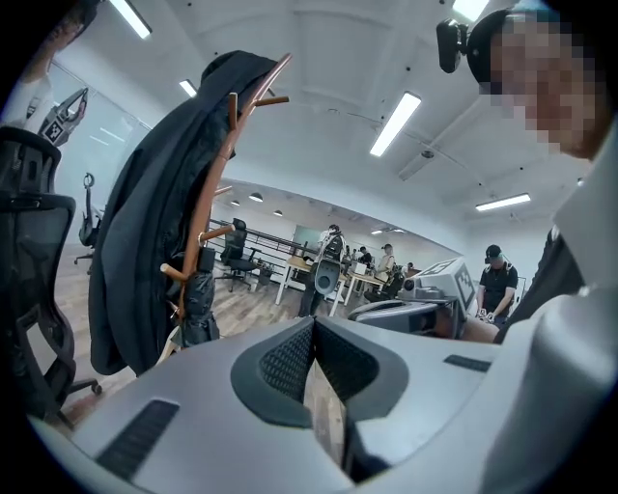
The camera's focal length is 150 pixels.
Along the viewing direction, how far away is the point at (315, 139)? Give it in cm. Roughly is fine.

303 cm.

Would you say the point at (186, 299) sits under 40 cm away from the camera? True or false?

True

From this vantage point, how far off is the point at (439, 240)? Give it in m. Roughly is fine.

The point at (439, 240) sits about 3.23 m away.

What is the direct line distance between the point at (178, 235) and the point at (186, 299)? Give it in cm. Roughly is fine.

15 cm

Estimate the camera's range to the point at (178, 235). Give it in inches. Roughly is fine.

Estimated at 11 in.

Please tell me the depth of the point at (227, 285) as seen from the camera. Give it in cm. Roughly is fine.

Around 232 cm.

